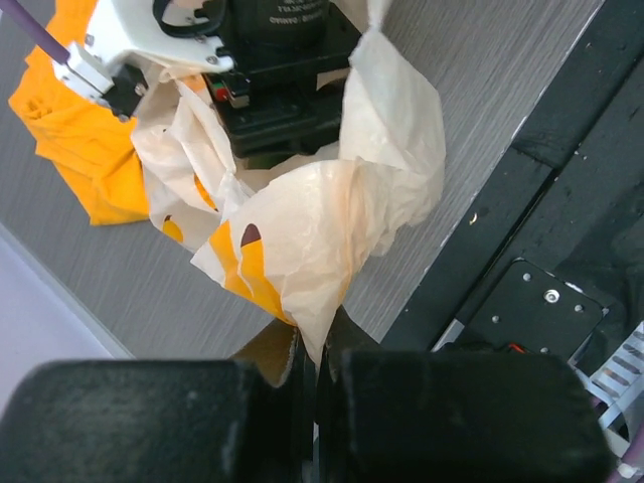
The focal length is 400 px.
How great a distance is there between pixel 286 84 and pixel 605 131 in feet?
0.755

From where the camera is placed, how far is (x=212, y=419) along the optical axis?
31 millimetres

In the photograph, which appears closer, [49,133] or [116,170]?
[116,170]

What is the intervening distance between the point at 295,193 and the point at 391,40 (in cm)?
29.1

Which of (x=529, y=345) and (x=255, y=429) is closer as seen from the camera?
(x=255, y=429)

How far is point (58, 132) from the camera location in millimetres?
484

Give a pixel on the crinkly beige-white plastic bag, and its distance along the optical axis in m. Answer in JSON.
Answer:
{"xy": [342, 201], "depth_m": 0.105}

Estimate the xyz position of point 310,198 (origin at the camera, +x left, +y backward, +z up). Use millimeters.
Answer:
(3, -105, 12)

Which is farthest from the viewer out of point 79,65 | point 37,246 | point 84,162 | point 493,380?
point 37,246

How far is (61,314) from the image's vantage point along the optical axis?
54.5 cm

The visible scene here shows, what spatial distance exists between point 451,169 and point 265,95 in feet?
0.560

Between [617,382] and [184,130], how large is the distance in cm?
33.4

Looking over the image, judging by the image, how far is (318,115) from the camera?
0.774ft

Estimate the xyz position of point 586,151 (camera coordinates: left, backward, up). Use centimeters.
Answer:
(-19.2, -28.6, 6.7)

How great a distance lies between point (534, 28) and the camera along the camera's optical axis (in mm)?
297

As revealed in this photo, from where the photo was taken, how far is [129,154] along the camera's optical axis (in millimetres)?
433

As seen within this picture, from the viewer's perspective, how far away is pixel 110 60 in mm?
196

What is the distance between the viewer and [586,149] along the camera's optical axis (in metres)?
0.286
